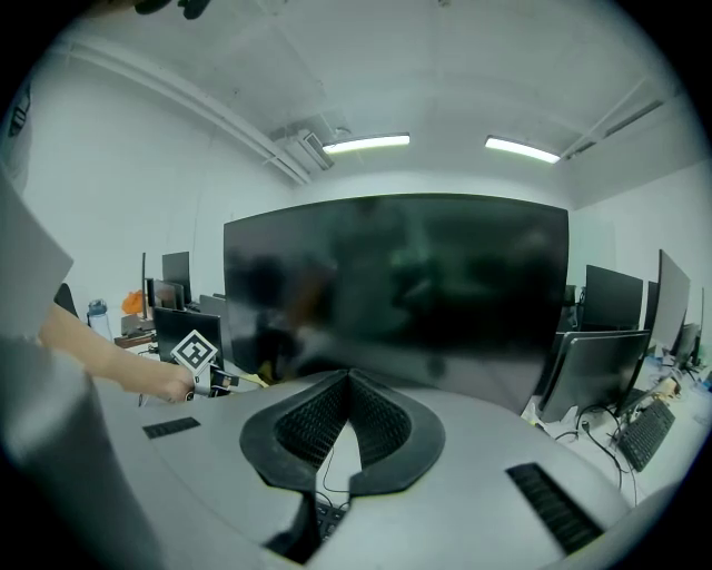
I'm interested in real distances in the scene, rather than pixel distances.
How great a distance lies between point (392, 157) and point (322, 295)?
10.406ft

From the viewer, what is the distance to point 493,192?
200.8cm

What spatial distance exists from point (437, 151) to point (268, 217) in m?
3.224

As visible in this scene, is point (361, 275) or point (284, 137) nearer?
point (361, 275)

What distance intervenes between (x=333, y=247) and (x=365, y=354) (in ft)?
0.506

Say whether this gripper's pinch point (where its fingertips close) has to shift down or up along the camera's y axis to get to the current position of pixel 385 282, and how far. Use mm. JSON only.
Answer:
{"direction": "up", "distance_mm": 59}

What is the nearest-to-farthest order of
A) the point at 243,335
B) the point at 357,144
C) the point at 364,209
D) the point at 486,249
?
1. the point at 486,249
2. the point at 364,209
3. the point at 243,335
4. the point at 357,144

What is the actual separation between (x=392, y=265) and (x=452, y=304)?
0.274ft

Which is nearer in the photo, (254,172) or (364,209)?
(364,209)

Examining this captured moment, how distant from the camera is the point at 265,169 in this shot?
2.260 metres

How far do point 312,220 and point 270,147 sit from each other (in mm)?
2669

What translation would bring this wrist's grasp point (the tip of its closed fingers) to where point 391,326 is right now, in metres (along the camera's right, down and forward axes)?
(0.054, -0.003, 0.099)

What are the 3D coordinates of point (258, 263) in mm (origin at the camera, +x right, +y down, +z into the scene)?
(-179, -44, 289)

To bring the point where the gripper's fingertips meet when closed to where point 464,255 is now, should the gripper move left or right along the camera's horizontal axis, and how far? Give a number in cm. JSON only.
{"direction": "right", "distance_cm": 12.9}

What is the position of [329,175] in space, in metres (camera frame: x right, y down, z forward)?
(-0.449, -2.069, 2.766)

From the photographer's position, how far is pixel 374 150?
8.117 ft

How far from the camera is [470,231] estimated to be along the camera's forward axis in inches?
6.26

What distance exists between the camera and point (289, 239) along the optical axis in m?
0.254

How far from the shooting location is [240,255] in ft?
1.011

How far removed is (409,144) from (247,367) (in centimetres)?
347.4

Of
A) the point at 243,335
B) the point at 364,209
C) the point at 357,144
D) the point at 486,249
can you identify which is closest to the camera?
the point at 486,249

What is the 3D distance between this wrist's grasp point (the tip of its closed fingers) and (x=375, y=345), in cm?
11.8

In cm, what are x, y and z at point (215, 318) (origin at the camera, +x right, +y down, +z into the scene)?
(-39.3, 9.1, 39.2)

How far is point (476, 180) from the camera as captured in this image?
206.5 centimetres

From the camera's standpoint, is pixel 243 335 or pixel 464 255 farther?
pixel 243 335

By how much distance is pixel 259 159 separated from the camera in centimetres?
210.2

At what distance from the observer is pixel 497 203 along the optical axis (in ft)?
0.470
